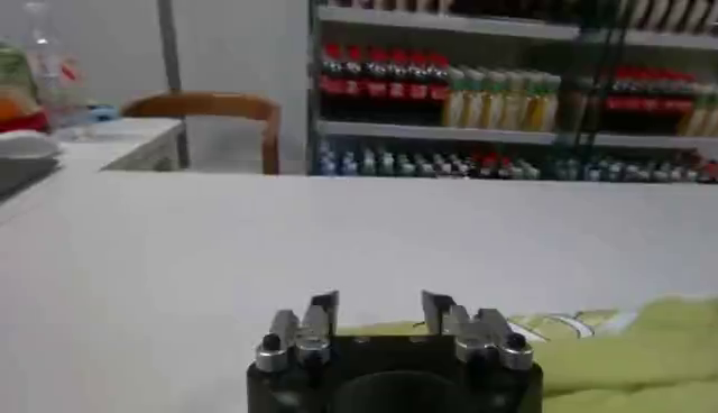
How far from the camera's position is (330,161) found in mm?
1396

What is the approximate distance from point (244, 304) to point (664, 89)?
173.2cm

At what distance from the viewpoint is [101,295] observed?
301mm

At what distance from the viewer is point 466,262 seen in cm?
38.6

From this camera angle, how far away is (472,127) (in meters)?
1.347

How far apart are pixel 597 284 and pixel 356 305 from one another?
242mm

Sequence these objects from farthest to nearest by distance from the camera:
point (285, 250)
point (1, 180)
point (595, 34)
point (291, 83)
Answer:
point (291, 83) > point (595, 34) > point (1, 180) > point (285, 250)

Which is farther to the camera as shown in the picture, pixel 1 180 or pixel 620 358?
pixel 1 180

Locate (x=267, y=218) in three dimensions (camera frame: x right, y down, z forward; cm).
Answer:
(-11.2, 0.9, 45.0)

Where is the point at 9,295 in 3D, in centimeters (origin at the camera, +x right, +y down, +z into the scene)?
(-28.2, 6.8, 29.6)

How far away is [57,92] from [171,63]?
1.155 metres

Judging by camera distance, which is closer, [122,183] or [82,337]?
[82,337]

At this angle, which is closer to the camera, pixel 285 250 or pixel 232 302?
pixel 232 302

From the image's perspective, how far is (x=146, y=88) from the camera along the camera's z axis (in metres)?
1.705

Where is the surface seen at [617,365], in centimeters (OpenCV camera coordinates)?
(18.6, 11.1, 26.5)

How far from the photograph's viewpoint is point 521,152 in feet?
5.178

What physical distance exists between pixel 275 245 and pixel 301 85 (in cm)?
150.0

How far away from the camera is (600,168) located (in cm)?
150.5

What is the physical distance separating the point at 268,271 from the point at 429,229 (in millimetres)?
199

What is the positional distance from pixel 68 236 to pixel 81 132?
42.6 cm

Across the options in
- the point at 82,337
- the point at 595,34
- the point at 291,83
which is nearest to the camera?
the point at 82,337

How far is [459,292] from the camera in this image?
1.110 feet

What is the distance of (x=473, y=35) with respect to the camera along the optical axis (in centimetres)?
155.1
